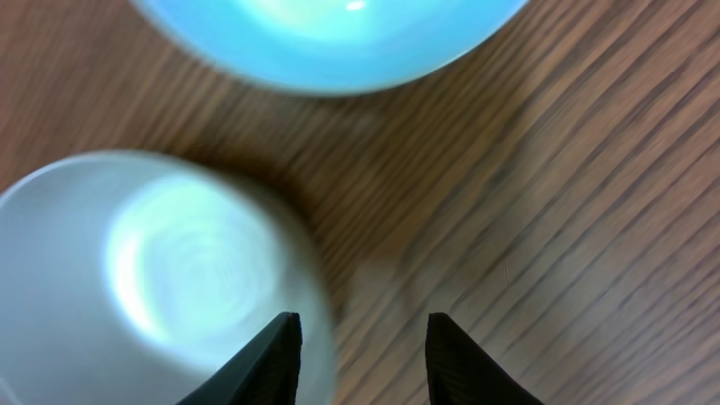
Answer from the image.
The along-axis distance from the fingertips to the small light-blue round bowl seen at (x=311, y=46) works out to 0.071m.
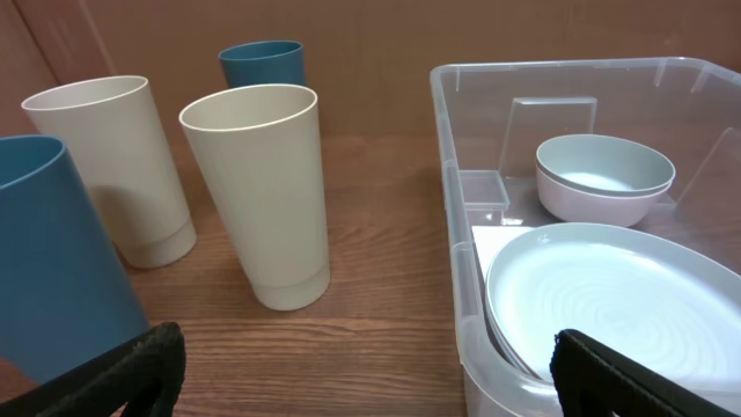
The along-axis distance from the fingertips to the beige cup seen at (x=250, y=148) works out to 0.143m.
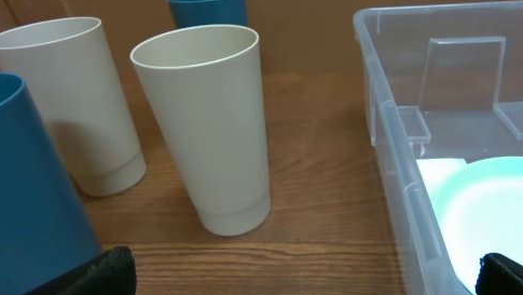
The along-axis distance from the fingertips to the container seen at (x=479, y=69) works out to 0.356m.
